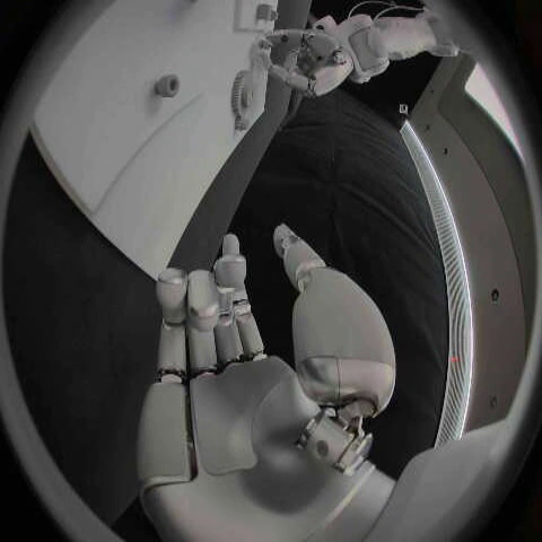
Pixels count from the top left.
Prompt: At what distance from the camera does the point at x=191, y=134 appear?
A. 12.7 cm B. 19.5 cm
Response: A. 12.7 cm

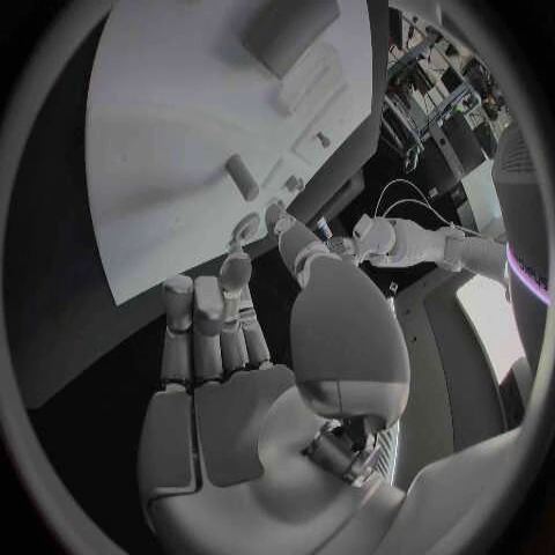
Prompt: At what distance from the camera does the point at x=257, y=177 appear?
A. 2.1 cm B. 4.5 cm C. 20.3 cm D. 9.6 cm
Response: C. 20.3 cm

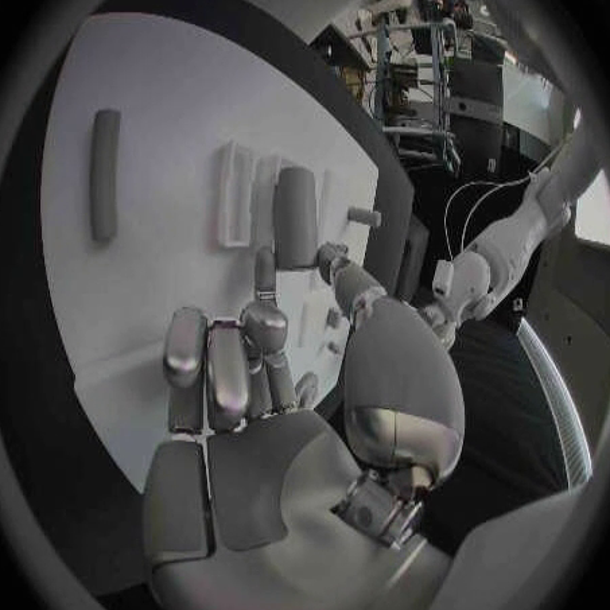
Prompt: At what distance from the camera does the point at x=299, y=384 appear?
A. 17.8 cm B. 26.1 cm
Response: B. 26.1 cm

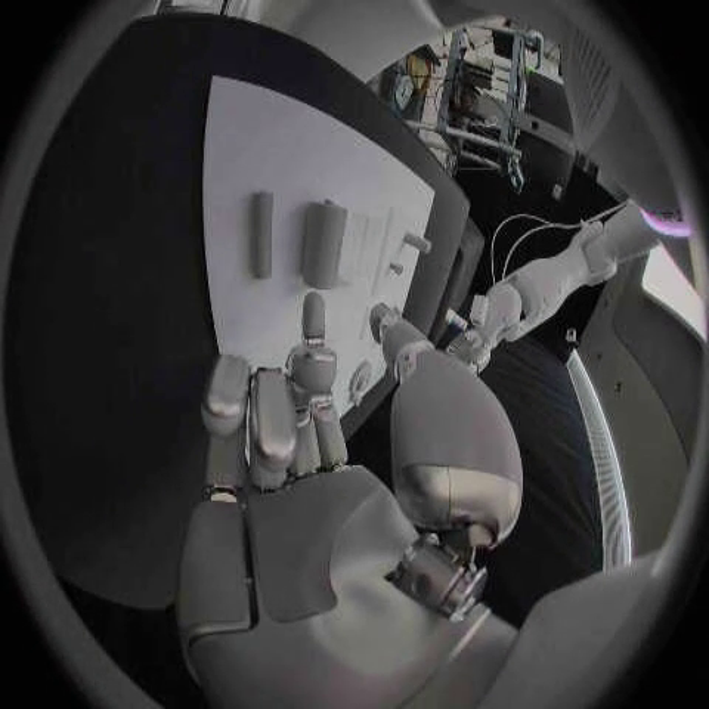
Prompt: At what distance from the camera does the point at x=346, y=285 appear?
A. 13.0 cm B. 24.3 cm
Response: B. 24.3 cm

